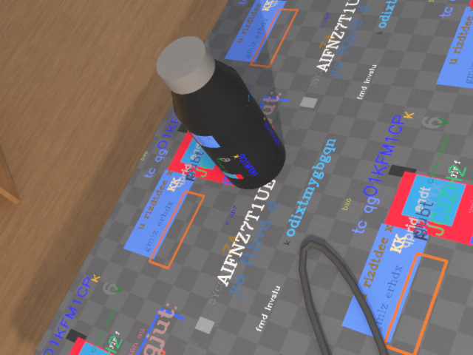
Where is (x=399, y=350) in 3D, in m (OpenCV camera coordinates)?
(0.085, 0.090, 0.334)

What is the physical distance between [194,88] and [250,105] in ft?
0.14

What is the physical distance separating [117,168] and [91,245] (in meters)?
0.21

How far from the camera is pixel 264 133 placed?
0.40m

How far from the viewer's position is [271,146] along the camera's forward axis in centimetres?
40.5

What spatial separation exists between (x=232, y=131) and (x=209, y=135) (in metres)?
0.01

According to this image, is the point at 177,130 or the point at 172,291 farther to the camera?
the point at 177,130

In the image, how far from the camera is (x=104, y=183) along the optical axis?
1.63 metres

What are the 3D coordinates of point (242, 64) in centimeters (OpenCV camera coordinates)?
(0.5, -8.6, 48.5)

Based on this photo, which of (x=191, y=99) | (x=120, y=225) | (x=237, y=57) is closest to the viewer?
(x=191, y=99)

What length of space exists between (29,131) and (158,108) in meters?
0.43

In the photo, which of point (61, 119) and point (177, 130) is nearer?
point (177, 130)

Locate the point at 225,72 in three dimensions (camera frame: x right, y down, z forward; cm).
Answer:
(-0.6, -5.9, 36.0)

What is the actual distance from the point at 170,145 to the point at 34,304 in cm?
118.3

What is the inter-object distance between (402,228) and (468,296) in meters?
0.05

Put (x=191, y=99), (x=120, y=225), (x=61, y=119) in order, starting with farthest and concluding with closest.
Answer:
1. (x=61, y=119)
2. (x=120, y=225)
3. (x=191, y=99)

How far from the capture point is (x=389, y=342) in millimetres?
338

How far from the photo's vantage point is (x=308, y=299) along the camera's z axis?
36.4cm

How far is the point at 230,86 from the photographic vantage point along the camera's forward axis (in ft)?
1.18

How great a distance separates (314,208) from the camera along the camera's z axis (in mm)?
397

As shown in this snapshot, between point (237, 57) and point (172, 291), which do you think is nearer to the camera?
point (172, 291)

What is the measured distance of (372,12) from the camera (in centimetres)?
45.9

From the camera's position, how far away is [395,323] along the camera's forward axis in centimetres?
34.2
